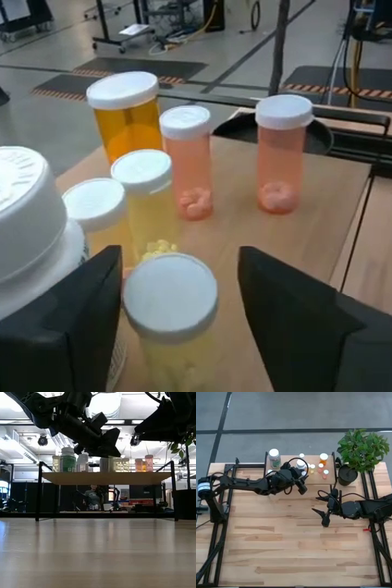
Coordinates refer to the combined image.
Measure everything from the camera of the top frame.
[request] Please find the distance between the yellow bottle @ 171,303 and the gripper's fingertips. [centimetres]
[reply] 2.0 centimetres
